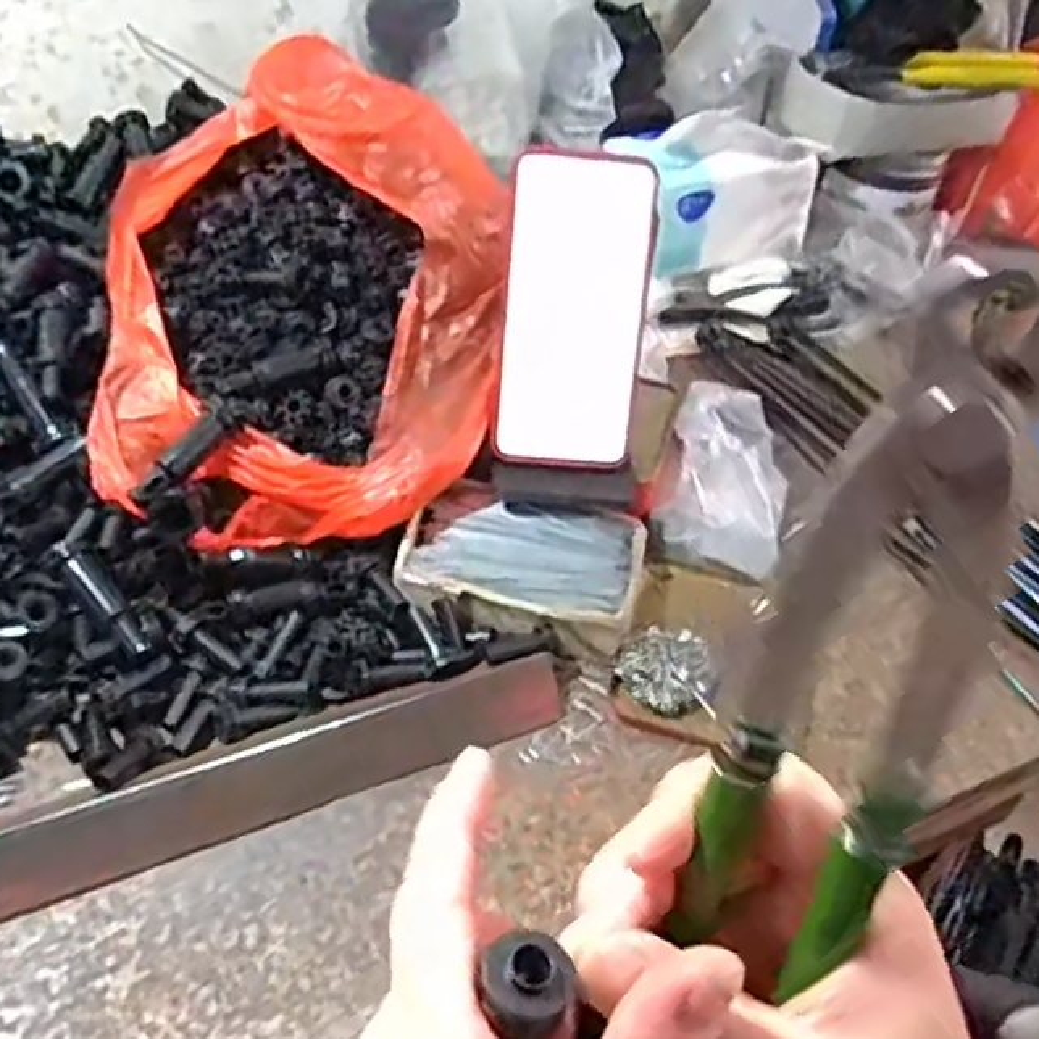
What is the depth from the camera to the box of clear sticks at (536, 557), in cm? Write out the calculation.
Edges: (403, 539), (641, 591)
Real span across the view ≈ 13.4 cm
Span in pixels = √((641 - 403)² + (591 - 539)²) = 244 px
Focal length ≈ 1020 px
Depth = focal length · real span / span in pixels = 1020 · 13.4 / 244 = 56.0 cm
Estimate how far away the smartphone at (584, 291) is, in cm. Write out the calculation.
Edges: (590, 153), (561, 467)
Real span across the view ≈ 17.0 cm
Span in pixels = √((590 - 561)² + (467 - 153)²) = 315 px
Depth = focal length · real span / span in pixels = 1020 · 17.0 / 315 = 55.0 cm
